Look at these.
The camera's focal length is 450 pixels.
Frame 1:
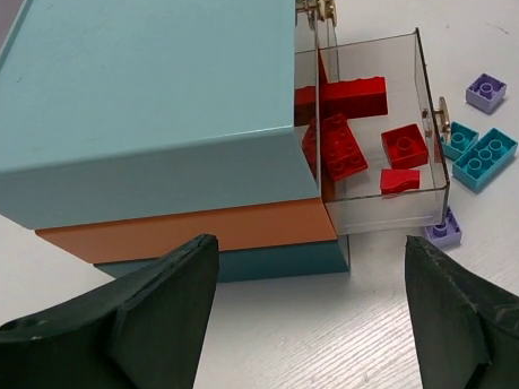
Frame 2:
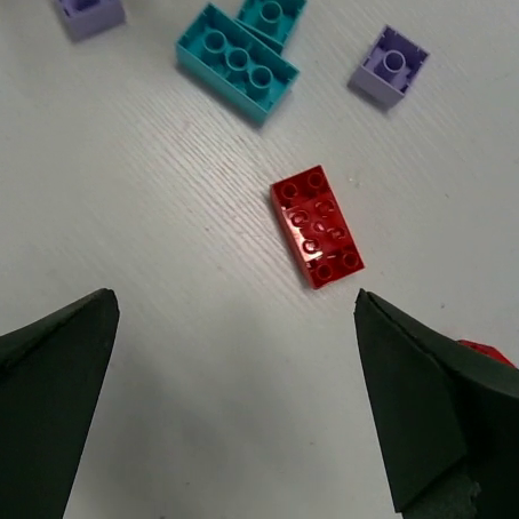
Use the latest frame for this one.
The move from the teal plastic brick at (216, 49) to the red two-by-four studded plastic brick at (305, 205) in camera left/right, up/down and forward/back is 5 cm to the right, 9 cm down and 1 cm back.
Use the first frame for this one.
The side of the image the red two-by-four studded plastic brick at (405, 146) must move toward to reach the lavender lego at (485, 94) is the right.
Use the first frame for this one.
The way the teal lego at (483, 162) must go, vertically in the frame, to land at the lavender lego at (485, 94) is up.
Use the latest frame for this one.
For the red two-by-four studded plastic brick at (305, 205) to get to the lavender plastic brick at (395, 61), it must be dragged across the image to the right.
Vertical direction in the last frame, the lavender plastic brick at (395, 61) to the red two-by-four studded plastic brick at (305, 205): down.
